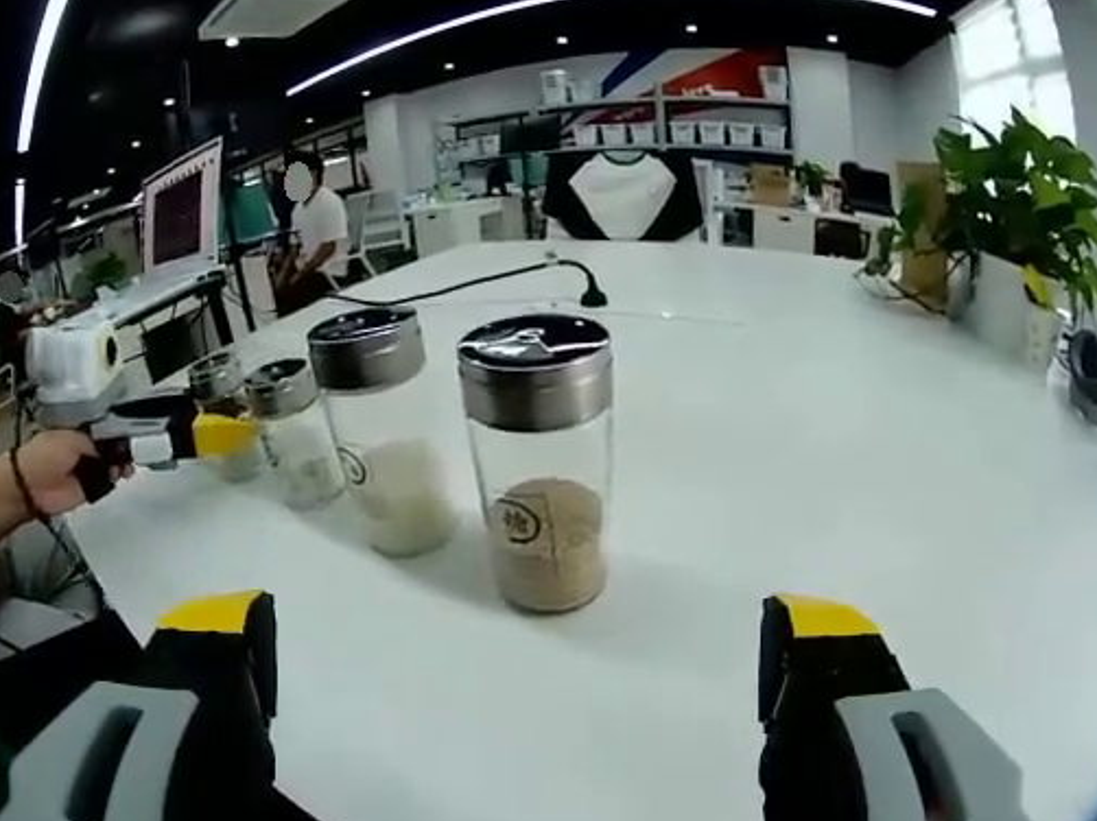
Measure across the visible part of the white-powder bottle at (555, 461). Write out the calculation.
Real size: about 5.0 cm
Opposite edges: (476, 473), (610, 453)
Size in the image = sqrt((610 - 476)^2 + (473 - 453)^2) = 135 px
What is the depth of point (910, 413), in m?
0.290
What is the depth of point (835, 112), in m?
3.220
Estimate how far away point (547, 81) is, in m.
4.441
